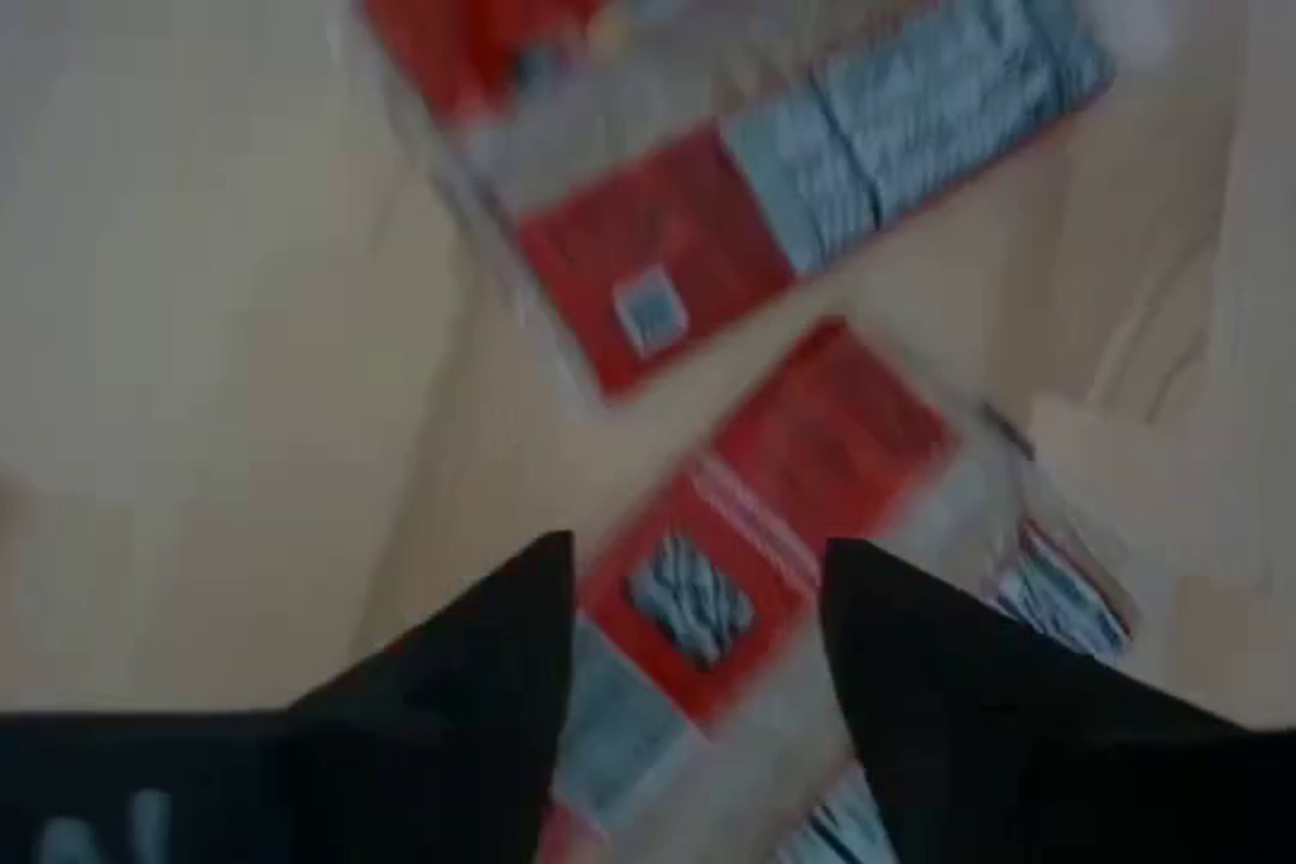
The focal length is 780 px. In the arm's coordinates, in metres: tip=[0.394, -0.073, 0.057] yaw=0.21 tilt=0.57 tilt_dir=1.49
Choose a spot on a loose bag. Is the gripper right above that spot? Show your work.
Loose bag: at (706, 514)
Going straight down, the gripper lands at: (641, 582)
Error right in the image: about 0.014 m
Error up in the image: about 0.014 m
Image right, in the arm's axes = (cos(yaw), sin(yaw)) = (cos(0.21), sin(0.21)) = (0.978, 0.208)
Image up, in the arm's axes = (-sin(yaw), cos(yaw)) = (-0.208, 0.978)
Move = error right * image right + error up * image up = 0.014 * (0.978, 0.208) + 0.014 * (-0.208, 0.978) = (0.011, 0.017) m
New position = tip + move = (0.394, -0.073) + (0.011, 0.017) = (0.405, -0.056) m
Distance to move = sqrt(0.011^2 + 0.017^2) = 0.02025 m
Lined up (within 0.02 m)? 0.02025 >= 0.02, so no
